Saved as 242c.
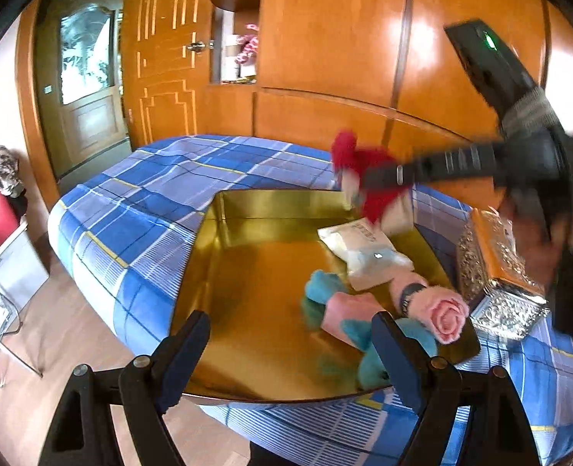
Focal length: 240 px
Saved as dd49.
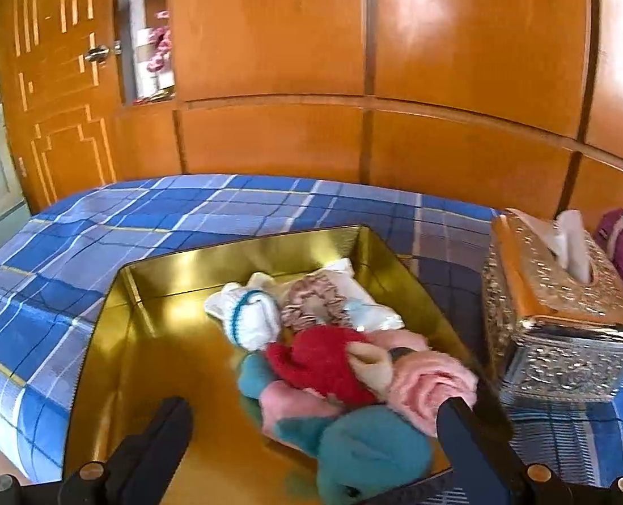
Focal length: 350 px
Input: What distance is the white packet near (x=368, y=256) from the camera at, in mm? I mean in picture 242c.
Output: 259 mm
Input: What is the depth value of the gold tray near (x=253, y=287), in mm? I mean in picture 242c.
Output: 264 mm
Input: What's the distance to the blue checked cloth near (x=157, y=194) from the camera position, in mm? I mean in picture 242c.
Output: 408 mm
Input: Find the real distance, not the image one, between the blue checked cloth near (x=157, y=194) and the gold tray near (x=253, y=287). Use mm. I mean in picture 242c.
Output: 292 mm
